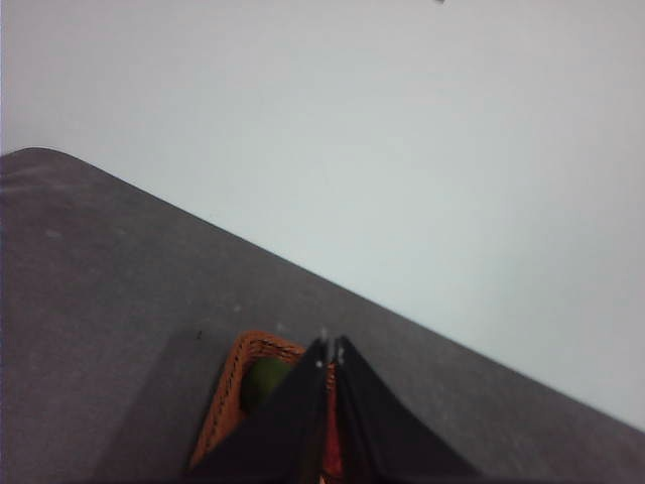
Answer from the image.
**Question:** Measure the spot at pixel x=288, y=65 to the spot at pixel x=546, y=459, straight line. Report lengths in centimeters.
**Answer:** They're about 70.1 cm apart.

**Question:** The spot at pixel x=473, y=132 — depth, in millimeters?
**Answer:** I'd say 725 mm.

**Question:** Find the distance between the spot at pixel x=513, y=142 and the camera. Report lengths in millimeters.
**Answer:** That's 731 mm.

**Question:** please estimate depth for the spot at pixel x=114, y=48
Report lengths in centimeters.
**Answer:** Roughly 67.4 cm.

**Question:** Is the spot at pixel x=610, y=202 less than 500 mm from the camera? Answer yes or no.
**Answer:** no

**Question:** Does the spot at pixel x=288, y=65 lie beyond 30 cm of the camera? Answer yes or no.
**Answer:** yes

